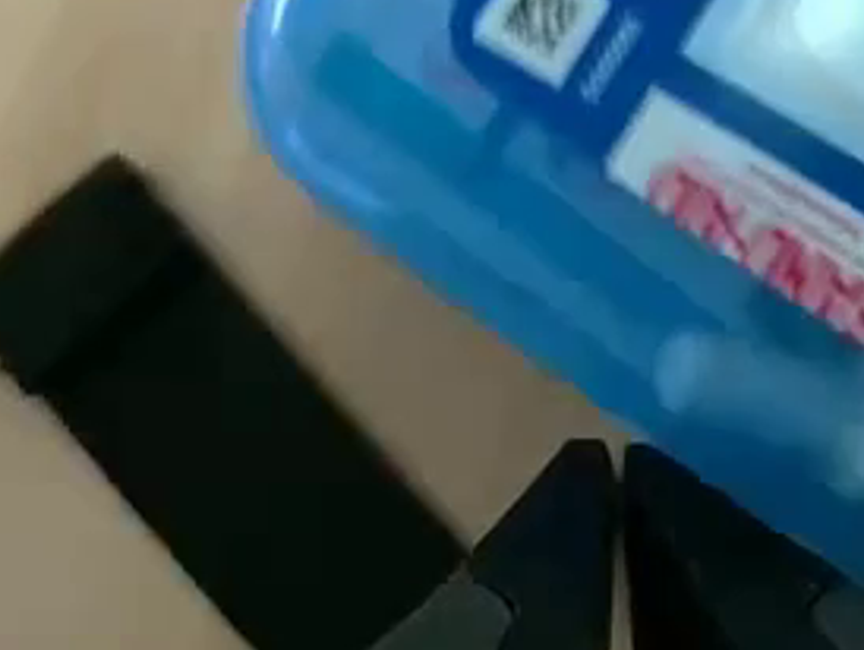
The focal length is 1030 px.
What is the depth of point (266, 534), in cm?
11.0
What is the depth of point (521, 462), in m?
0.110
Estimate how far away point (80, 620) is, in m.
0.110
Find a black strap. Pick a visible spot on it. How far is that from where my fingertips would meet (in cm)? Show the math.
Where the fingertips would meet: at (626, 480), depth ≈ 11.0 cm
Black strap: at (105, 310), depth ≈ 11.1 cm
Forward = object depth - fingertip depth = 11.1 - 11.0 = 0.1 cm
Right of the fingertips ≈ -5.7 cm
Down from the fingertips ≈ -1.8 cm
Straight-line distance = √(forward² + right² + down²) = √(0.1² + (-5.7)² + (-1.8)²) = 6.0 cm
